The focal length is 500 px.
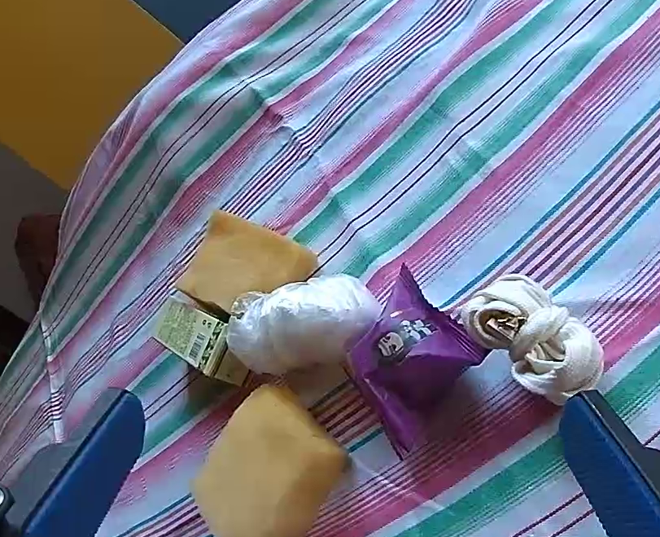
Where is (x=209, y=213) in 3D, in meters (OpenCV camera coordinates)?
(-0.092, -0.041, 0.372)

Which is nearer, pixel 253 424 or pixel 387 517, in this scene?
pixel 387 517

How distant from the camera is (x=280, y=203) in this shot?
0.323 meters

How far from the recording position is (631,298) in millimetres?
165

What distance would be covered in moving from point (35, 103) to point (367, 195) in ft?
2.675

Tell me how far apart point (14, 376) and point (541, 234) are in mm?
600

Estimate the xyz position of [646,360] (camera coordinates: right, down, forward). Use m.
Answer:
(0.114, 0.035, 0.153)

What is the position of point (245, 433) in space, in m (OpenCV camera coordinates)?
(-0.039, 0.075, 0.217)

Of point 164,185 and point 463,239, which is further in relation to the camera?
point 164,185

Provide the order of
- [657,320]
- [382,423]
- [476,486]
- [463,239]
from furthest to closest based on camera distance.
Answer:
[463,239] > [382,423] > [476,486] > [657,320]

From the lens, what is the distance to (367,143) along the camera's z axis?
0.293 metres

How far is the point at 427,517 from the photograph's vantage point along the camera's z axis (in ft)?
0.598

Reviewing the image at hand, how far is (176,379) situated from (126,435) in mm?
229

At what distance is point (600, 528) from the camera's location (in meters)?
0.138

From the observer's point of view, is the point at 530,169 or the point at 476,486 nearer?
the point at 476,486

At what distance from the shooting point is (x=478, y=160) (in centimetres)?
23.8

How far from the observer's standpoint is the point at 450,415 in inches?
7.73

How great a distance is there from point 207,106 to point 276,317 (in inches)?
8.88

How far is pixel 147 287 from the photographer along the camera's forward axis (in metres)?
0.389

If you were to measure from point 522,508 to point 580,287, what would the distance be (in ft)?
0.291

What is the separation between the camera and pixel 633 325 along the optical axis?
0.161 meters

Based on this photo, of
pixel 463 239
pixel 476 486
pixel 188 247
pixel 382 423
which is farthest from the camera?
pixel 188 247

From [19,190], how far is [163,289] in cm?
73.9
